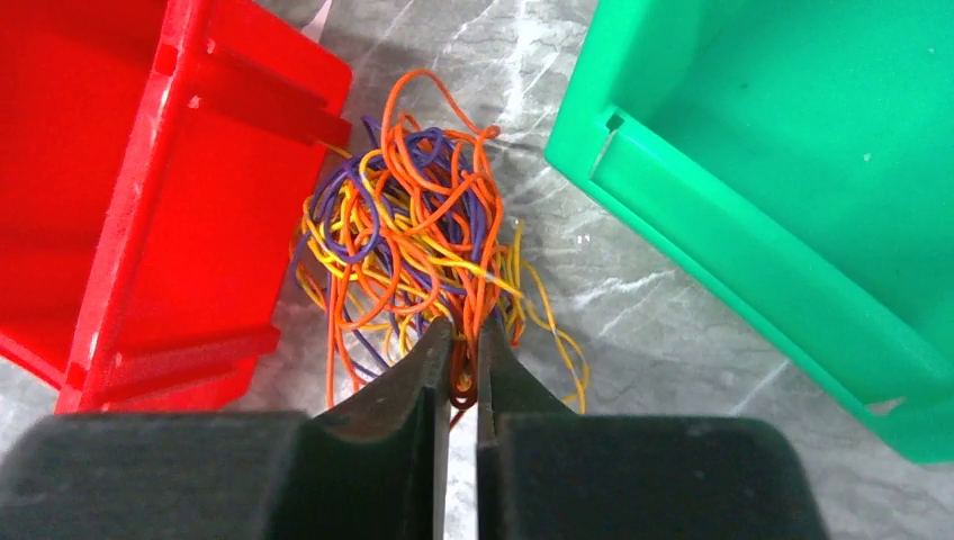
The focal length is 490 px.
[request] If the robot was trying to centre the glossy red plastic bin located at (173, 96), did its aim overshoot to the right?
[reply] Yes.
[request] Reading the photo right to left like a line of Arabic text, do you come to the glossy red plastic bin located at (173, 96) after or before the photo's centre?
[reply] After.
